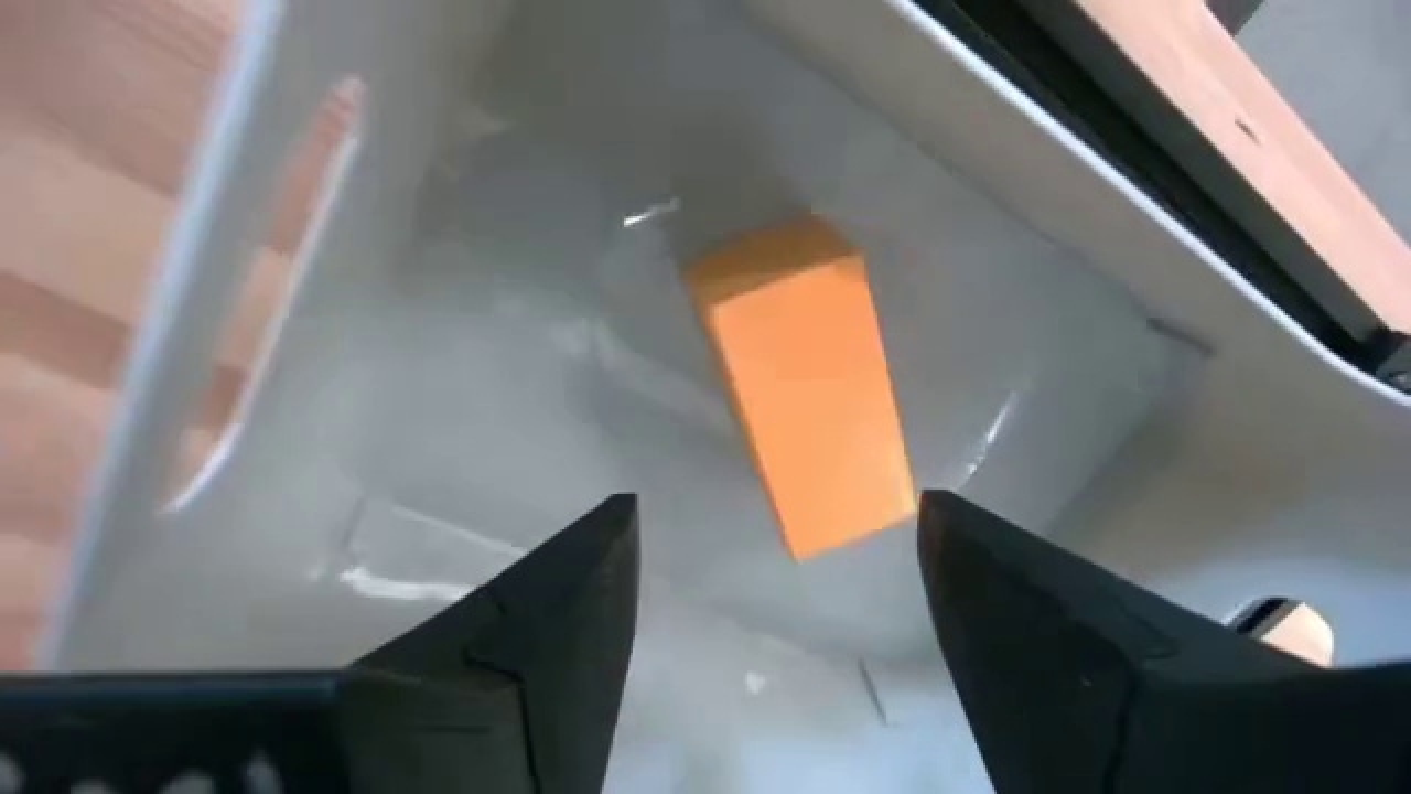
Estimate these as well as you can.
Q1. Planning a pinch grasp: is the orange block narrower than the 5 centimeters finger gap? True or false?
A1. True.

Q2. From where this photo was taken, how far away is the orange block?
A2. About 12.7 centimeters.

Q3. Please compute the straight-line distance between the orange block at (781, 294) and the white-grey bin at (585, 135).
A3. Straight line: 5.0 centimeters.

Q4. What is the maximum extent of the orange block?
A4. Estimated 6.8 centimeters.

